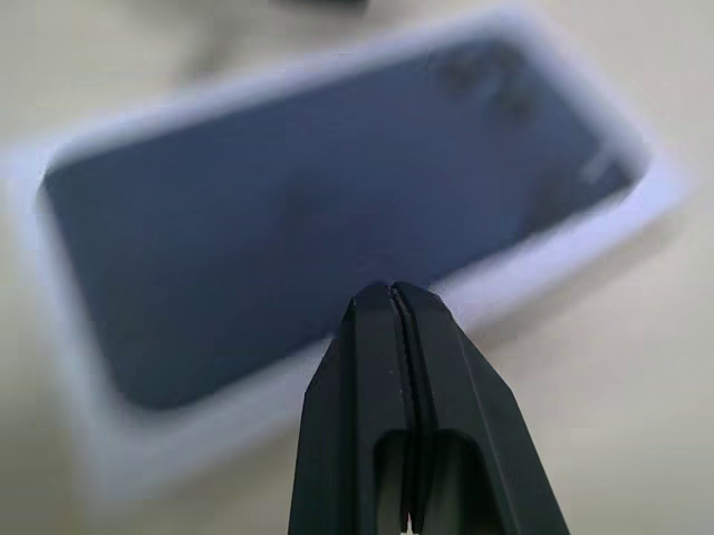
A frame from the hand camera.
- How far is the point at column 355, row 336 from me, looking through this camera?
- About 2.8 inches.
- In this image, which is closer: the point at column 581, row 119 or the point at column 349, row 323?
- The point at column 349, row 323.
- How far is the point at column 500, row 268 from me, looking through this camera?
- About 5.0 inches.
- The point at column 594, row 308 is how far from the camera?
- About 5.1 inches.
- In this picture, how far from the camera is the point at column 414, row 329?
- About 2.9 inches.
